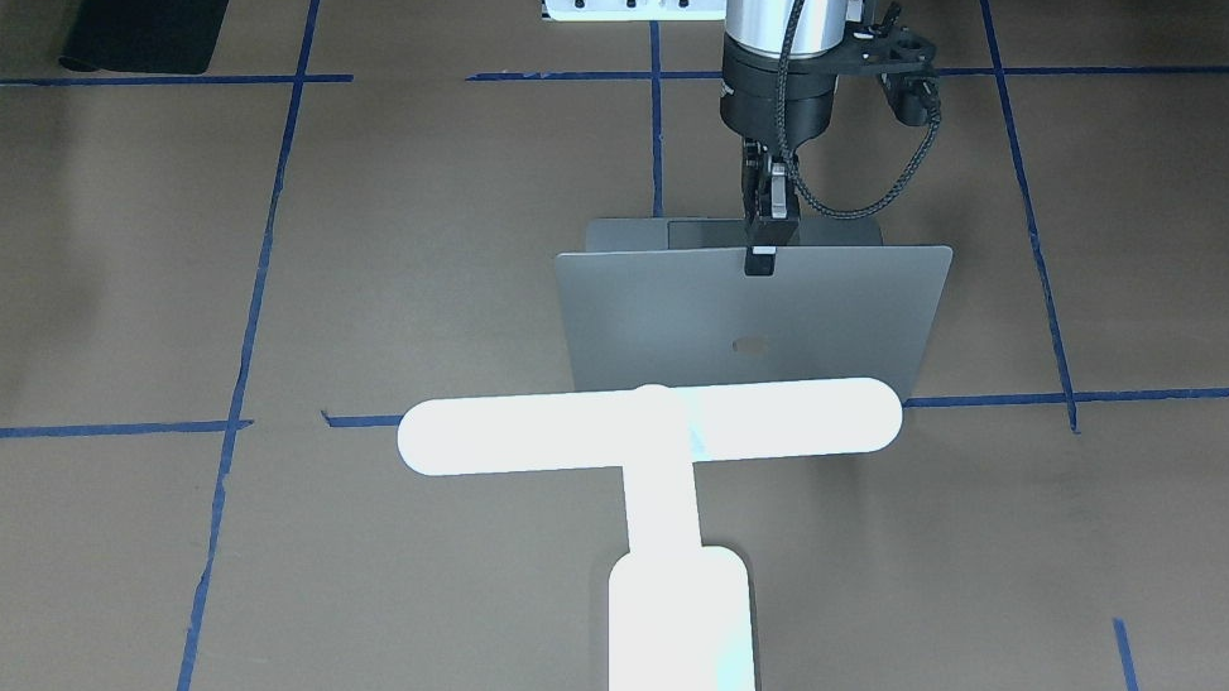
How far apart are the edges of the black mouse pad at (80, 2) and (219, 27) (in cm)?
14.7
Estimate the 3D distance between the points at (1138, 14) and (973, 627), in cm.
76.5
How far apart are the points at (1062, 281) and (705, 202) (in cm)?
38.6
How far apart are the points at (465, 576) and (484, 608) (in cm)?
3.3
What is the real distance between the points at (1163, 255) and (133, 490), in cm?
103.4
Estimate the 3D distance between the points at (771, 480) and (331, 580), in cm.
39.6
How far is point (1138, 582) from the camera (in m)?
0.785
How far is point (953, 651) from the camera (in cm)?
75.6
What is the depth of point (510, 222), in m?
0.916
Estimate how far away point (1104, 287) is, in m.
0.914
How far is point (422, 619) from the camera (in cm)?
75.2
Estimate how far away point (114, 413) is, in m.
0.811
